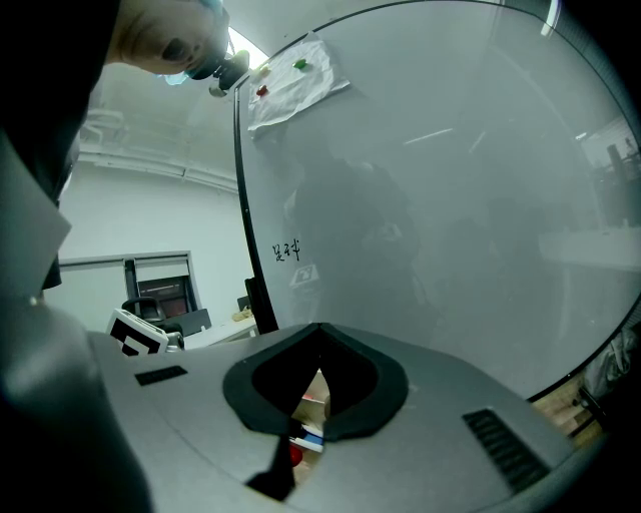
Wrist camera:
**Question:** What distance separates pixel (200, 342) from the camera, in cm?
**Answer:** Somewhere near 100.6 centimeters.

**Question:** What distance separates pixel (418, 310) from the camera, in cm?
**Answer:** Somewhere near 14.2 centimeters.

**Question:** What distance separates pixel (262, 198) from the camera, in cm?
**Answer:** Somewhere near 22.8 centimeters.

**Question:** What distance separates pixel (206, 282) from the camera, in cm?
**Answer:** Somewhere near 173.8 centimeters.

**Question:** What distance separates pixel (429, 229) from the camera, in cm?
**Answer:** Somewhere near 13.4 centimeters.

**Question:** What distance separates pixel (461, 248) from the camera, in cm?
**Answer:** Somewhere near 12.0 centimeters.

